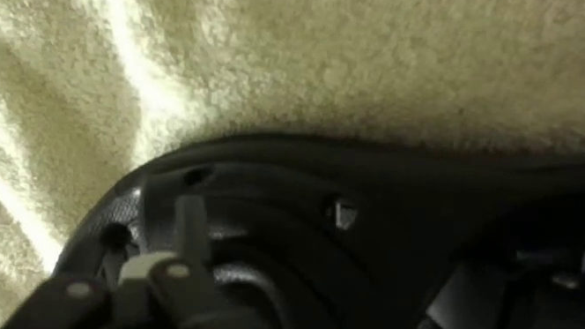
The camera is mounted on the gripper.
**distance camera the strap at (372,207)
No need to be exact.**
About 0.16 m.

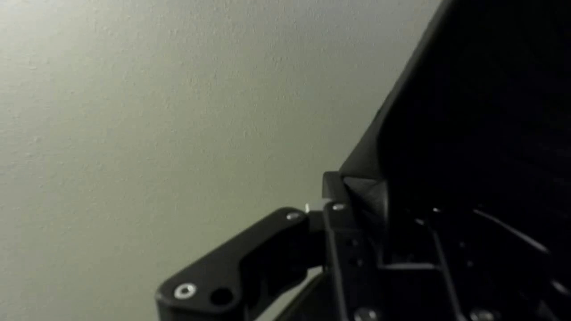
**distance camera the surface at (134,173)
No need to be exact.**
About 0.69 m.

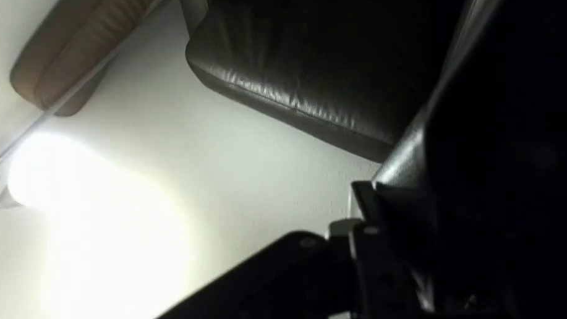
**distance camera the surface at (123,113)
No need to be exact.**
About 1.28 m.

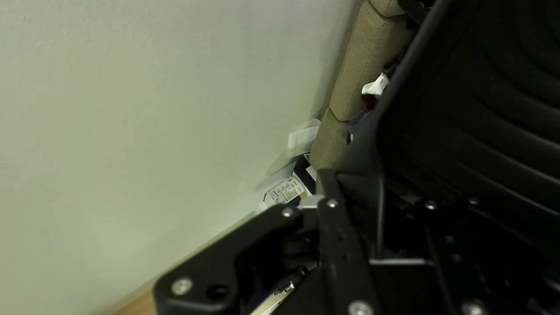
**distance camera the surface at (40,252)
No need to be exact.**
About 1.10 m.

